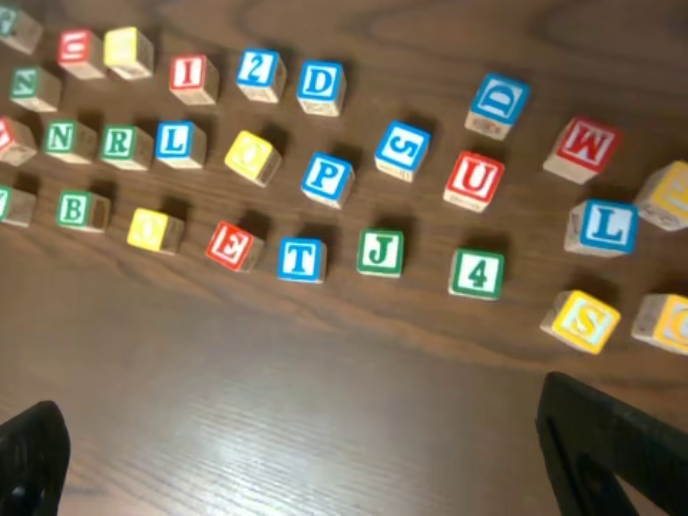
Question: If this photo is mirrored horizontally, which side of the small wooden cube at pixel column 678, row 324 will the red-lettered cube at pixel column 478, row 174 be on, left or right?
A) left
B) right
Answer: B)

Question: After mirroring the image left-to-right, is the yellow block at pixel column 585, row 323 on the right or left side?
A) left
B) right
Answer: A)

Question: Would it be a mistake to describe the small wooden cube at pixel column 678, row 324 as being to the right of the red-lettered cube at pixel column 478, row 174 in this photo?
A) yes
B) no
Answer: B)

